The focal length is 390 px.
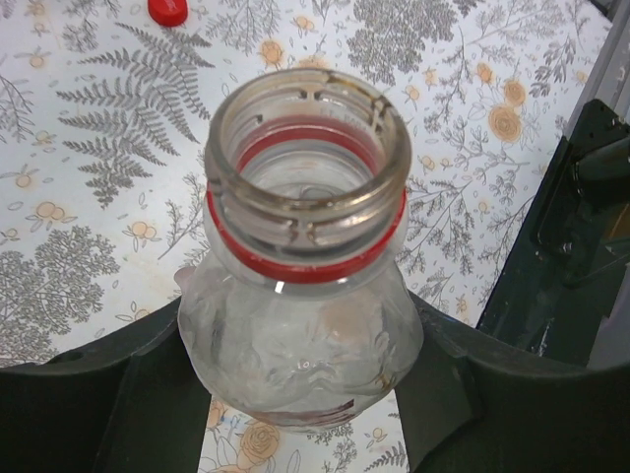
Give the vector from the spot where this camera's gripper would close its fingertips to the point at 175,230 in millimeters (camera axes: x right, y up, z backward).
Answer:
(-93, 25, -127)

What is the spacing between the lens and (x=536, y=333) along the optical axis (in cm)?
35.0

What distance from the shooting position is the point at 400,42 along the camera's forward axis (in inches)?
14.36

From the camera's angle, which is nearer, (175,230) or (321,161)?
(321,161)

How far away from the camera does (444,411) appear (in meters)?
0.080

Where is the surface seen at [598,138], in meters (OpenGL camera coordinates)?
(0.315, 0.110, -0.413)

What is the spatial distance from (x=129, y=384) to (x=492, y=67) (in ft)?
1.450

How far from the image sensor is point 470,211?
13.89 inches

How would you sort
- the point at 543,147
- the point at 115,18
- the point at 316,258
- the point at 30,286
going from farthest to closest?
1. the point at 543,147
2. the point at 115,18
3. the point at 30,286
4. the point at 316,258

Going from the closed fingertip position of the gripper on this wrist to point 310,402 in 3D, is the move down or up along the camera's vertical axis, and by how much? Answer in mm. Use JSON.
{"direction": "down", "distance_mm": 18}

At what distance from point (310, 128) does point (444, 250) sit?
280mm

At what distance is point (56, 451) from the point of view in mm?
57

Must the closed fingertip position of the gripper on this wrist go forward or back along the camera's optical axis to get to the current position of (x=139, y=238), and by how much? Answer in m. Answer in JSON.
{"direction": "forward", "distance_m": 0.119}

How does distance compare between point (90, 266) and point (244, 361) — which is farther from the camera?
point (90, 266)

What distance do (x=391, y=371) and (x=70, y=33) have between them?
0.326 meters

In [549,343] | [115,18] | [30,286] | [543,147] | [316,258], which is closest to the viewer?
[316,258]

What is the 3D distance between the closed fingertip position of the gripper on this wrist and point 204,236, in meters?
0.152

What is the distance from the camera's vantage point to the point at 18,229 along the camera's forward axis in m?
0.248

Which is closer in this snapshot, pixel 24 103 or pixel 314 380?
pixel 314 380

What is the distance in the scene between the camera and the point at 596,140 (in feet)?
1.350

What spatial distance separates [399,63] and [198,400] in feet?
1.135

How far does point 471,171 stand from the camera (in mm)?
361

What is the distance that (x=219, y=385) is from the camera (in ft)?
0.295

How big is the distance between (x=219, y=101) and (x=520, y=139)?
0.974ft

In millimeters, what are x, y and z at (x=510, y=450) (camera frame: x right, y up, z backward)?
(31, -32, -59)

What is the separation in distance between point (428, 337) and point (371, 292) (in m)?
0.020

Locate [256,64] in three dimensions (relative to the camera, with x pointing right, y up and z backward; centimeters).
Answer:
(-4.2, 14.5, -31.8)
